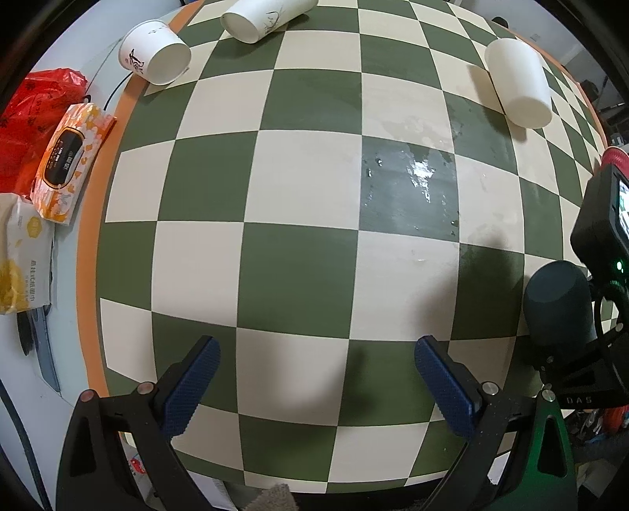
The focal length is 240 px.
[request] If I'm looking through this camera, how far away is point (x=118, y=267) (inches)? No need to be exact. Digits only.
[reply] 7
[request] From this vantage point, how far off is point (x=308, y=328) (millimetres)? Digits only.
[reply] 161
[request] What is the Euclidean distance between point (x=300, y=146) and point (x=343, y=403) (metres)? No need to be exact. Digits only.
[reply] 0.20
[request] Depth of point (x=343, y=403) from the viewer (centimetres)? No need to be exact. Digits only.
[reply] 16
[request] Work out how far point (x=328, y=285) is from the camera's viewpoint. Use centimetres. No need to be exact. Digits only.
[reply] 16
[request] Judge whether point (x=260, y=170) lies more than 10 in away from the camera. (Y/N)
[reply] N
